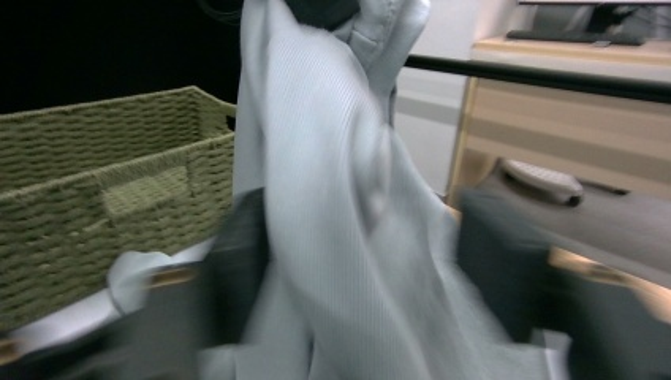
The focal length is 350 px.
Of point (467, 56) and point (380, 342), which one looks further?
point (467, 56)

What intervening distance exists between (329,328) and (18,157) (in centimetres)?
55.6

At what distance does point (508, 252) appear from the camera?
0.231 feet

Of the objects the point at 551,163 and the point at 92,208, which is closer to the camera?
the point at 92,208

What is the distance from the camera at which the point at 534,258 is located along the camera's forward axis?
68 mm

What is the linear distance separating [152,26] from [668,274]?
6.129 feet

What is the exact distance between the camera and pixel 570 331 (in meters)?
0.06

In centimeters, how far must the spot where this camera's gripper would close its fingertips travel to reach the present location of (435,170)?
147.4

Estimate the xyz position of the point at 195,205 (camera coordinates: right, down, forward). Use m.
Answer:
(-0.156, 0.017, 0.384)

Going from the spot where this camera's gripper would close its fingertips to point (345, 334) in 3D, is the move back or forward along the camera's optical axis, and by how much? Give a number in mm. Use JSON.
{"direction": "back", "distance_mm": 29}

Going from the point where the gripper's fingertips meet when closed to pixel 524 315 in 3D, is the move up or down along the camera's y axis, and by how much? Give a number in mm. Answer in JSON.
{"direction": "down", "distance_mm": 19}

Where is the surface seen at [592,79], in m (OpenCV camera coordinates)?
(0.624, -0.266, 0.826)

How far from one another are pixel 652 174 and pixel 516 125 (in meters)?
0.42

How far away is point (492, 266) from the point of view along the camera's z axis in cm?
7.6

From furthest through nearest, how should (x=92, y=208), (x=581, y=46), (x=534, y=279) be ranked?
(x=581, y=46)
(x=92, y=208)
(x=534, y=279)

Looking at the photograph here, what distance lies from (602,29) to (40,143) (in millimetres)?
1835

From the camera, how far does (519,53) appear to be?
1.15 metres

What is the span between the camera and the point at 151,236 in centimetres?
35.9

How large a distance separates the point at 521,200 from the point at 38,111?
178.4 centimetres

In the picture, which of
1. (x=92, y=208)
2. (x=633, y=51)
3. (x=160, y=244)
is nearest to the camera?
(x=92, y=208)

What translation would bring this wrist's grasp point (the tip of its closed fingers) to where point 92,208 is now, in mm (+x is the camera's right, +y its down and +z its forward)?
(-228, 10, 196)

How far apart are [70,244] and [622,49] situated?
57.38 inches

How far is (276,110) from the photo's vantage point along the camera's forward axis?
0.295ft

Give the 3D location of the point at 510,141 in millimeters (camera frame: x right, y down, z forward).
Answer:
(670, -183, 1308)

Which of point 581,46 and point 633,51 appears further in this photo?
point 581,46

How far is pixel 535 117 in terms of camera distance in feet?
4.00

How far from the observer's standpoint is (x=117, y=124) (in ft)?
1.70
